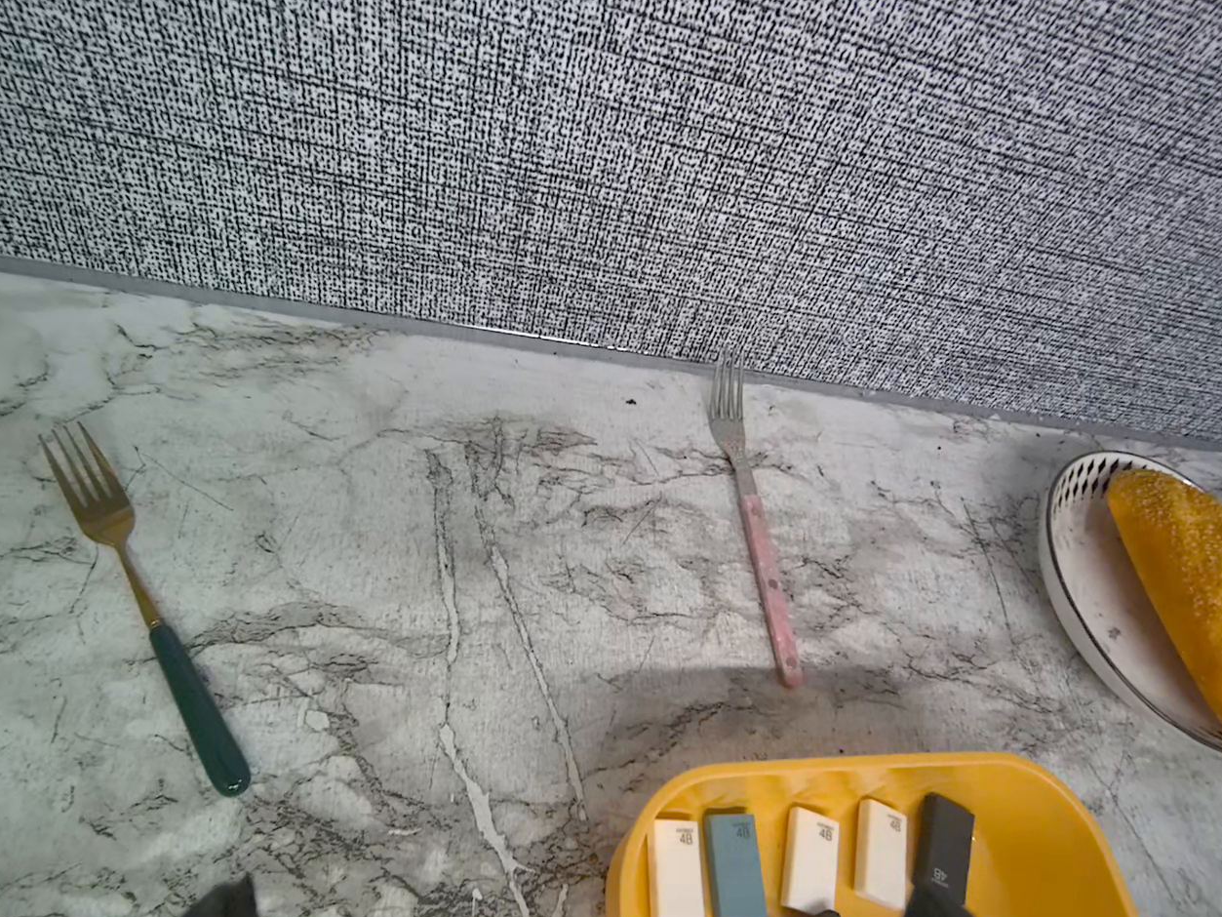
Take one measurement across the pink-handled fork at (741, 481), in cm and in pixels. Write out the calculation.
True size ~ 20.8 cm
Edges: (718, 367), (783, 684)
Size in the image = sqrt((783 - 718)**2 + (684 - 367)**2) = 324 px
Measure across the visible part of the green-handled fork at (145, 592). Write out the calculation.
True size ~ 20.6 cm
Edges: (58, 425), (247, 788)
Size in the image = sqrt((247 - 58)**2 + (788 - 425)**2) = 409 px
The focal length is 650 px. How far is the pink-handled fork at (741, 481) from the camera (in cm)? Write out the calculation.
Depth = focal length * true size / size in the image = 650 * 20.8 / 324 = 41.7 cm
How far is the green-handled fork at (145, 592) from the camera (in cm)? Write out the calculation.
Depth = focal length * true size / size in the image = 650 * 20.6 / 409 = 32.7 cm
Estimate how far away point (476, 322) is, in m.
0.456
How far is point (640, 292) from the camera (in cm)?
44.6
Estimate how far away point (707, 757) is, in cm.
34.5
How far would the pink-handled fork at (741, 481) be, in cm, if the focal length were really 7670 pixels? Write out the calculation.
Depth = focal length * true size / size in the image = 7670 * 20.8 / 324 = 492.4 cm
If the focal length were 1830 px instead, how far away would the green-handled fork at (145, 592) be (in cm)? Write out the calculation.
Depth = focal length * true size / size in the image = 1830 * 20.6 / 409 = 92.2 cm
